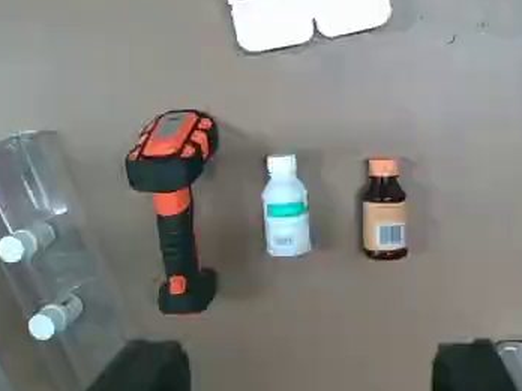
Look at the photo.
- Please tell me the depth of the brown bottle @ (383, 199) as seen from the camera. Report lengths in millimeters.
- 564 millimeters
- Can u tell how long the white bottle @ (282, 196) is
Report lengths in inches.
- 3.8 inches
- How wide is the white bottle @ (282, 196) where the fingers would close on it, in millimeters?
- 43 millimeters
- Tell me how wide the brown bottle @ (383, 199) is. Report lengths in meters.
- 0.041 meters
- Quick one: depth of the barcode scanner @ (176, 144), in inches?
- 20.8 inches
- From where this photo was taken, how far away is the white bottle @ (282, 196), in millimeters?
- 564 millimeters
